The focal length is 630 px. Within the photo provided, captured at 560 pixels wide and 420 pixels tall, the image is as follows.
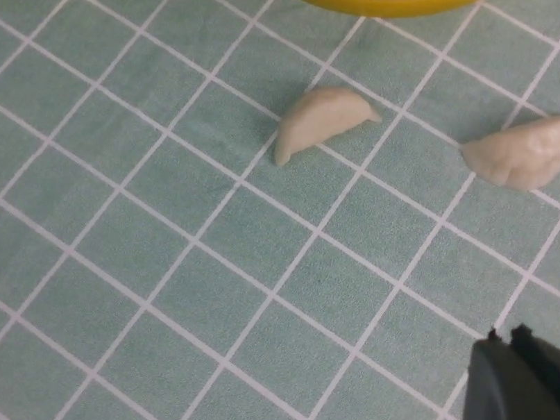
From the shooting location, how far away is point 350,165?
1.087 feet

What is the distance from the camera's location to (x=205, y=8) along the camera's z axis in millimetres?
361

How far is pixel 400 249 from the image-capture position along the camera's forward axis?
12.50 inches

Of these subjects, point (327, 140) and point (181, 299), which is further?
point (327, 140)

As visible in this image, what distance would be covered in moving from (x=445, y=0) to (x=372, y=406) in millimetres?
218

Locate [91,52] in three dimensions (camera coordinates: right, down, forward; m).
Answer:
(-0.105, -0.088, 0.353)

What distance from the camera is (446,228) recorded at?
32.1 centimetres

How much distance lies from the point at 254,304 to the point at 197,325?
0.030 metres

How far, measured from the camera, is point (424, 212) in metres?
0.324

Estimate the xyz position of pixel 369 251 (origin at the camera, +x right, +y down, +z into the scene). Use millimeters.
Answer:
(45, 21, 317)

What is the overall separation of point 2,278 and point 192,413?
118 millimetres

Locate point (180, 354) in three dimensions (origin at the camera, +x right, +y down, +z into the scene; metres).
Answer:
(-0.048, 0.070, 0.302)

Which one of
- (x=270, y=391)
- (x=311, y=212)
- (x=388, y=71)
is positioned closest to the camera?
(x=270, y=391)

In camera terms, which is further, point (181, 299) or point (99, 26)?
point (99, 26)

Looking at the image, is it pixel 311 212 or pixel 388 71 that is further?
pixel 388 71

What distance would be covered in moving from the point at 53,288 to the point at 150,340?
5.6 cm

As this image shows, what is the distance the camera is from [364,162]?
0.332m

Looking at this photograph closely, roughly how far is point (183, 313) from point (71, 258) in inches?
2.53

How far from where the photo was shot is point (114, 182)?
1.079 ft

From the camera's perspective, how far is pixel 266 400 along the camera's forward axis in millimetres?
295

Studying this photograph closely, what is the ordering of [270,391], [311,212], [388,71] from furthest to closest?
[388,71] → [311,212] → [270,391]

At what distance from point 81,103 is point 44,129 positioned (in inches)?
0.96

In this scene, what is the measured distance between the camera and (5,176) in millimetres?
330
